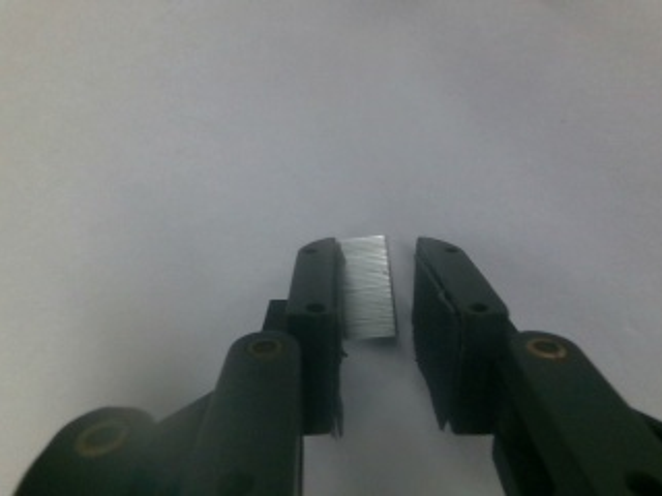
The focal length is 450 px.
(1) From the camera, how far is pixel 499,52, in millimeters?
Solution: 120 millimeters
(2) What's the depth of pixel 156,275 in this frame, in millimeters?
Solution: 120 millimeters
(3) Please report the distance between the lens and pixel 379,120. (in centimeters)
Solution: 12.0 centimeters
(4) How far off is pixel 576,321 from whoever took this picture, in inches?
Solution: 4.2 inches
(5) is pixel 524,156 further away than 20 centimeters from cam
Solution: no
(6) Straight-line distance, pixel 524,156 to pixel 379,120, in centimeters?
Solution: 3.9 centimeters
